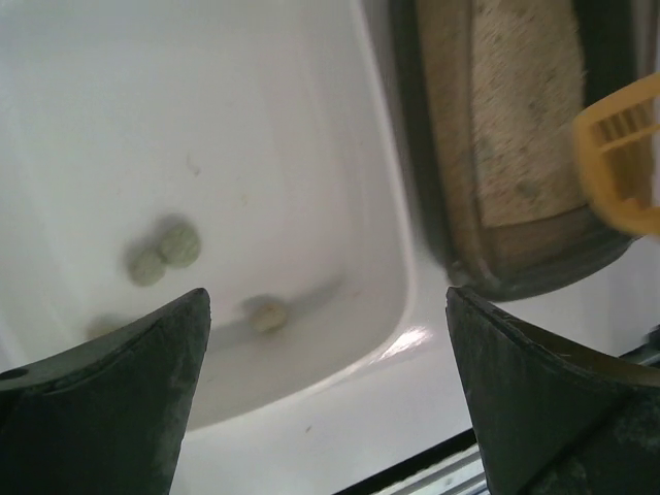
### quick check: the white tub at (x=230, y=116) left or right of the tool tip
In this image, the white tub sits on the gripper's left.

### How far forward until the jaws are level with the white tub? Measure in millimeters.
The remaining forward travel before the fingers are even with the white tub is 219 mm.

